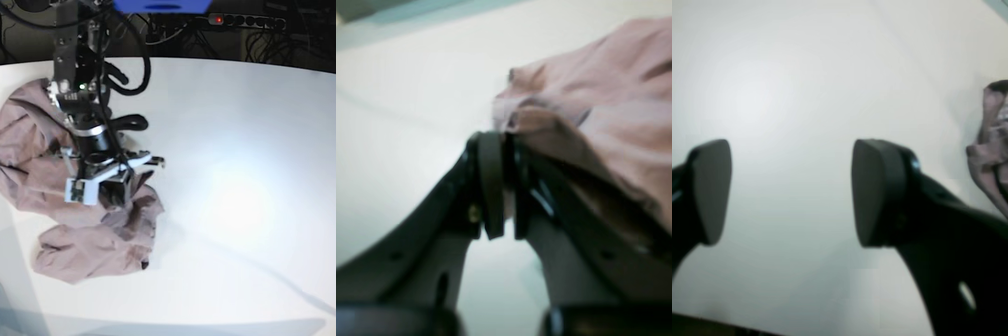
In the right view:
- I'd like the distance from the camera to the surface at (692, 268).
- 20.3 cm
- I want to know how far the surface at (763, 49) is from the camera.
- 27.8 cm
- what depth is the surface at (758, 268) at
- 23.3 cm
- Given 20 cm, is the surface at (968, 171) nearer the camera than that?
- no
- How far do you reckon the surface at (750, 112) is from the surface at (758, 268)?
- 15.7 cm
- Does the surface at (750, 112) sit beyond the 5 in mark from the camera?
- yes
